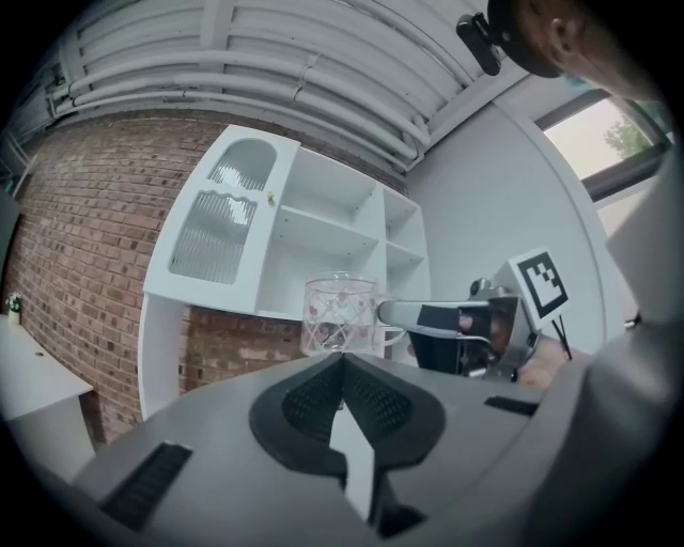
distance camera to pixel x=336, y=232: 586 mm.
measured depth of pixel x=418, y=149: 1086 mm.
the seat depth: Seat not found.
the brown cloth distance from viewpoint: Brown cloth not found.
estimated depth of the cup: 151 mm.
